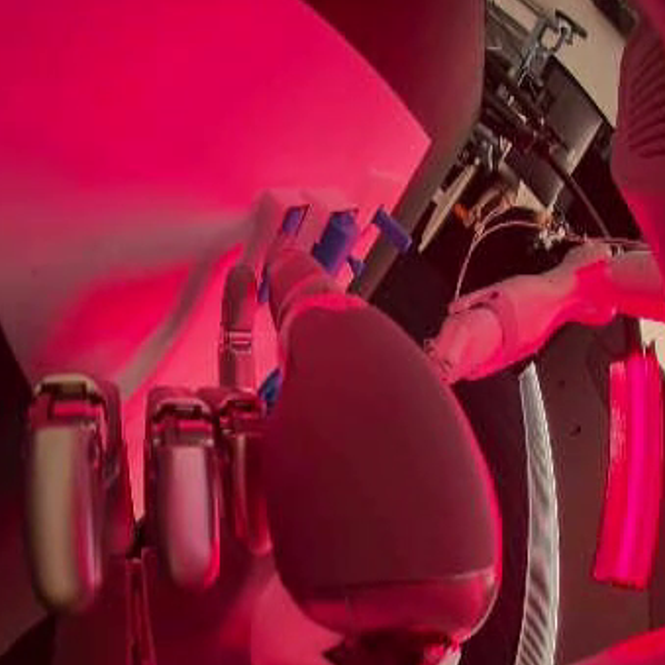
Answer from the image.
Estimate the real-world distance between the spot at (x=191, y=275) and the spot at (x=116, y=308). Answer in millimeters. Number only. Answer: 36
Estimate the real-world distance between the spot at (x=346, y=138) and the spot at (x=193, y=279). Answer in millimeters. Number only. Answer: 112
Estimate the real-world distance between the spot at (x=263, y=138) and the spot at (x=51, y=365). Answer in millimeters. Number only. Answer: 109
How much extra distance from the camera does the spot at (x=405, y=130) have compared with the spot at (x=116, y=308) (millimeters)? Number only. Answer: 140
